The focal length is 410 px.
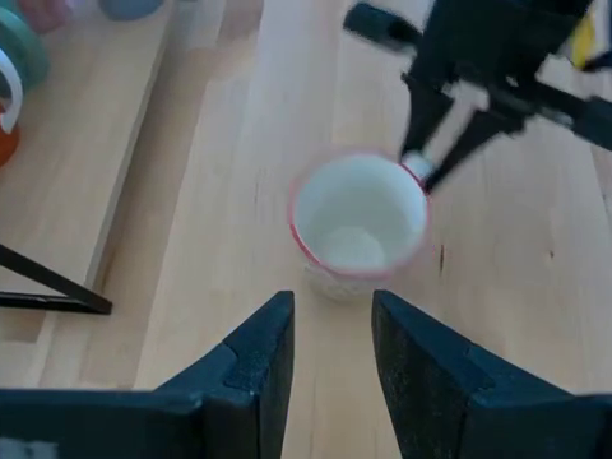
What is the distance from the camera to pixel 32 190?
346 millimetres

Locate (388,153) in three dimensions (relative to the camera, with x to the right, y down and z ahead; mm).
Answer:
(77, -71, 391)

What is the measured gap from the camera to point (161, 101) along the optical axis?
17.19 inches

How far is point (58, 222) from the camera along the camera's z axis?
332 mm

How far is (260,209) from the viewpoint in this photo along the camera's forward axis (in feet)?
1.23

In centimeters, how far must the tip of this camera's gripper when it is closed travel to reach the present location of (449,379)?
4.8

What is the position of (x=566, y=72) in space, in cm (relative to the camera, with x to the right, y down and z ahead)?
(26.1, -15.7, 41.9)

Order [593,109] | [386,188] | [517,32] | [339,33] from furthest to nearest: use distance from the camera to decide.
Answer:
1. [339,33]
2. [386,188]
3. [593,109]
4. [517,32]

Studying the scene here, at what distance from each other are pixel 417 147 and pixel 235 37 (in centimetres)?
30.0

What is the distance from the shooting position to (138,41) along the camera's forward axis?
417 mm

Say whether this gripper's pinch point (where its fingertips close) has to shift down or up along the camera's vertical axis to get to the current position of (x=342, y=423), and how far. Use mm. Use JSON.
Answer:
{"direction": "down", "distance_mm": 120}

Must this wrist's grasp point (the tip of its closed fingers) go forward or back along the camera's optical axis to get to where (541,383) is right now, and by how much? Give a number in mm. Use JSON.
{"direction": "back", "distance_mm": 47}

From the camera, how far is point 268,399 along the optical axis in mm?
64

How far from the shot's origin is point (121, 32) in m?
0.42

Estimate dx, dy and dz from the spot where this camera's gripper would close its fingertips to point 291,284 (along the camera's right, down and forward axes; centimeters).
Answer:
(-1.9, 2.6, 23.3)

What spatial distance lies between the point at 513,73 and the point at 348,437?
0.25m

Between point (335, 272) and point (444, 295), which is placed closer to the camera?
point (335, 272)

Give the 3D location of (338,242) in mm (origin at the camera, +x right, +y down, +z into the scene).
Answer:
(21, 9, 274)

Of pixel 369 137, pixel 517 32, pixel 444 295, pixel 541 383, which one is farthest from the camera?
pixel 369 137

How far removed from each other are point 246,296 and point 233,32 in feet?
1.04

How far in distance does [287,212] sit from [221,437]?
0.33 m

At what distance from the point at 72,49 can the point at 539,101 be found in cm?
43.0

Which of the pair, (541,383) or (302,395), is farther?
(302,395)

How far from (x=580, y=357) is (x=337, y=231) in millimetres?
206

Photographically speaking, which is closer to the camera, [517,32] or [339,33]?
[517,32]

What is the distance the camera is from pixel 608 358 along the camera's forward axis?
0.30 meters

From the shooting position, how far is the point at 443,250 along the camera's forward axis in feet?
1.14
